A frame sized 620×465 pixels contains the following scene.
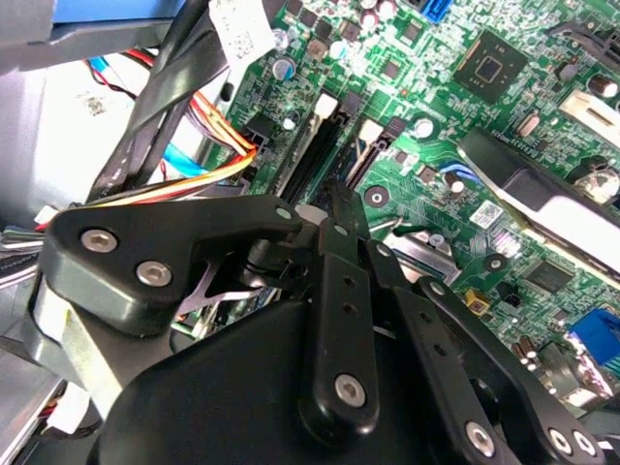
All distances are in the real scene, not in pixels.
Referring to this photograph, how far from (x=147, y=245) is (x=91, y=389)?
2.9 centimetres

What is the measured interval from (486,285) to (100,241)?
0.644 feet

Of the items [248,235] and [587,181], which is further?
[587,181]

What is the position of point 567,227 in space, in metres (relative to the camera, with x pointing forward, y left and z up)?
(0.111, -0.076, 0.001)

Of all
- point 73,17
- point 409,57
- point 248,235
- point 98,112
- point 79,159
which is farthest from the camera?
point 79,159

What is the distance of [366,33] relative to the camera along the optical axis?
0.495ft

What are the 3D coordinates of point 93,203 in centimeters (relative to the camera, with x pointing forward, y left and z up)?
(13.8, 7.8, 0.9)

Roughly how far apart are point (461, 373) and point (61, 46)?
10.3cm

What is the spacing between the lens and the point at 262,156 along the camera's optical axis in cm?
17.9

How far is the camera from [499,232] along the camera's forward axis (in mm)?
193

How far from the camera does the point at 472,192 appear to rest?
18.3cm

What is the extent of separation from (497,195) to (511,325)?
0.449ft

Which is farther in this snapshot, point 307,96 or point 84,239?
point 307,96

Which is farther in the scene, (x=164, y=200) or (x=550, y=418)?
(x=164, y=200)

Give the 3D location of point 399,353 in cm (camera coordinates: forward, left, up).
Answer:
(9.0, -2.1, -2.9)

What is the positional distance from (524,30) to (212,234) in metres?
0.143

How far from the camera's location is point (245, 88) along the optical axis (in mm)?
165

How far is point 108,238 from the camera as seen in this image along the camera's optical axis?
7.6 cm

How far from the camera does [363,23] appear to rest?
147 millimetres

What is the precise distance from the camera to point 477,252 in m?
0.200

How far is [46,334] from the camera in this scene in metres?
0.081

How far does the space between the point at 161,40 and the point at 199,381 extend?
0.100 metres

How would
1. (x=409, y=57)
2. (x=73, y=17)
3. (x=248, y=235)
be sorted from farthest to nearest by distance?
(x=409, y=57)
(x=248, y=235)
(x=73, y=17)
